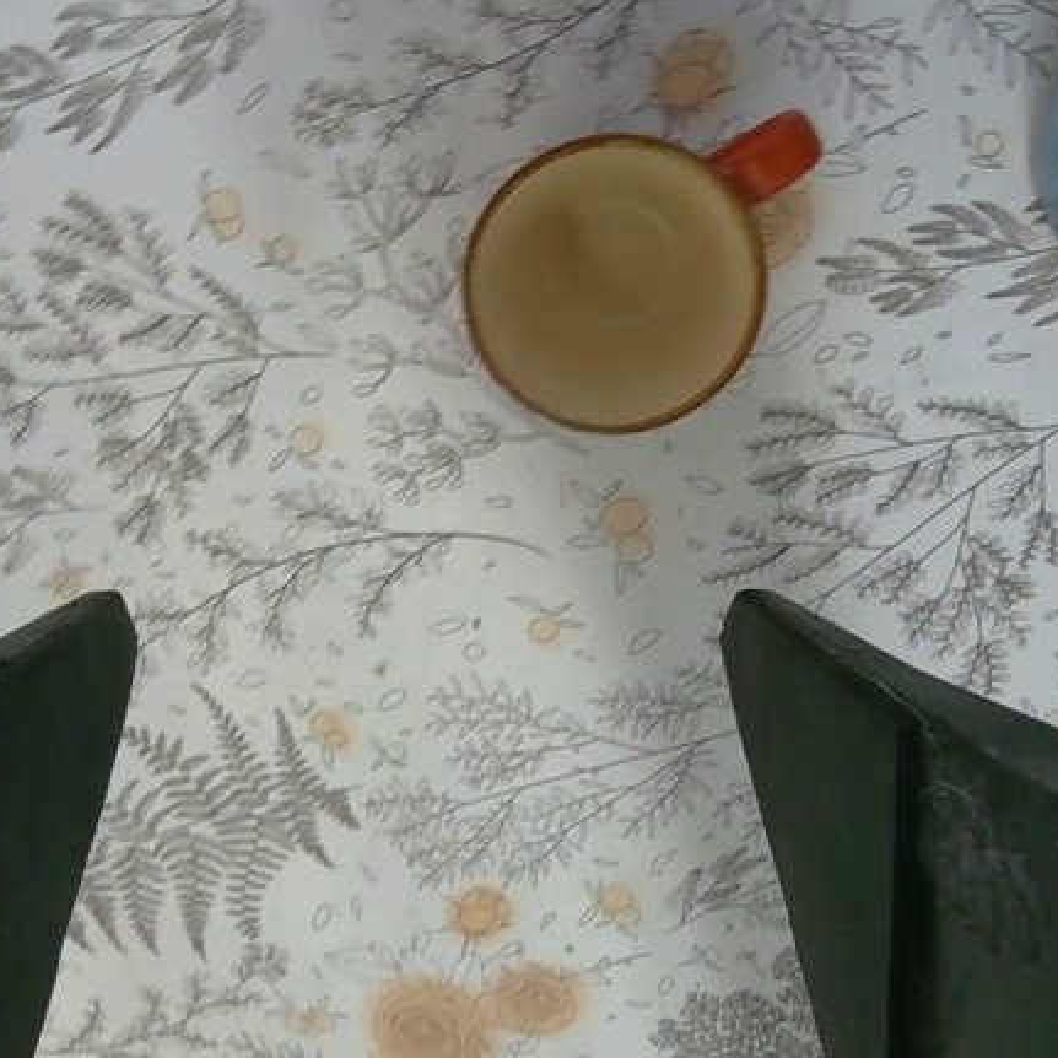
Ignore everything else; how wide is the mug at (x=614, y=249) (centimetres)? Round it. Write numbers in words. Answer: Six centimetres
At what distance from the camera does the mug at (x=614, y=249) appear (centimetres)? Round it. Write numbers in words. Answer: Twenty-three centimetres
